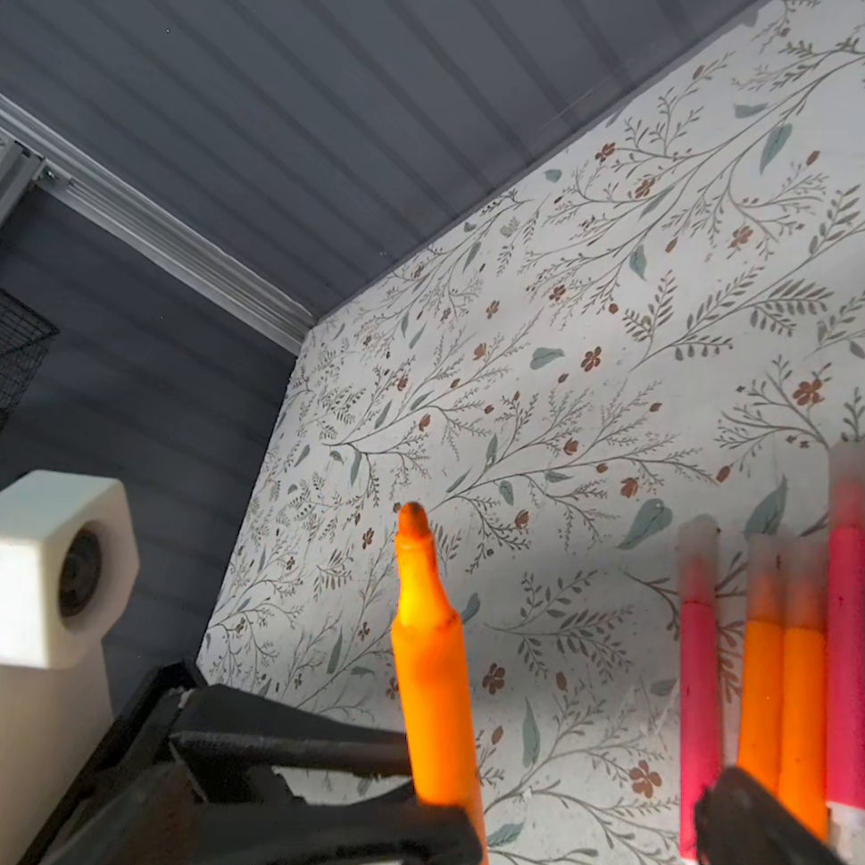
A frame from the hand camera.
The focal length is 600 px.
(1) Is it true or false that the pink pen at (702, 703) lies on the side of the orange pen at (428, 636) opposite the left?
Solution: true
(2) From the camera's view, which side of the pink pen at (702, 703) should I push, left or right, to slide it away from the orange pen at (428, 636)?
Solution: left
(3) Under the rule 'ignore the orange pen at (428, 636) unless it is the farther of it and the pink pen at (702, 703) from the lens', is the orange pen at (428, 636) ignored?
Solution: yes
